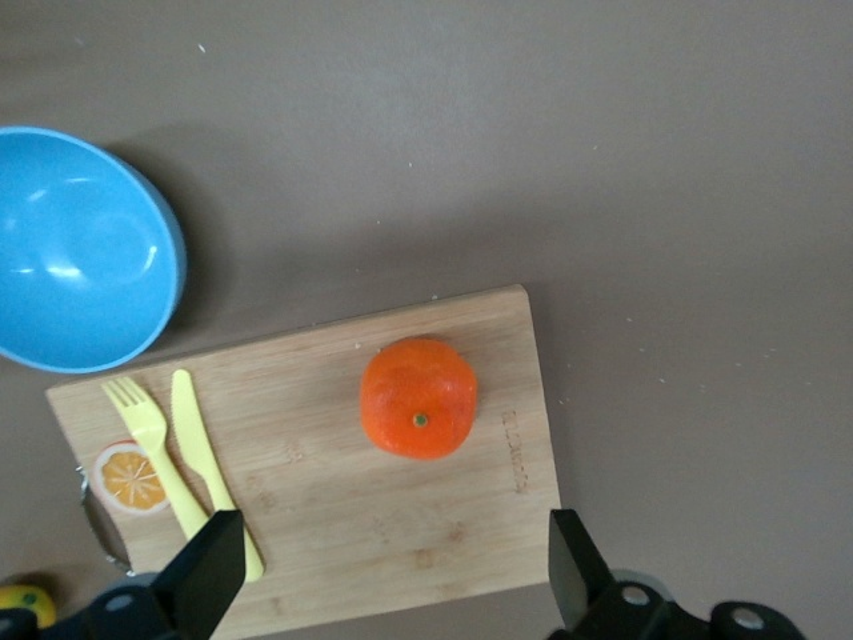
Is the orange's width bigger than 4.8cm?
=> Yes
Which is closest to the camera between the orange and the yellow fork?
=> orange
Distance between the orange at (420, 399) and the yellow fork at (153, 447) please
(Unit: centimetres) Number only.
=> 19.6
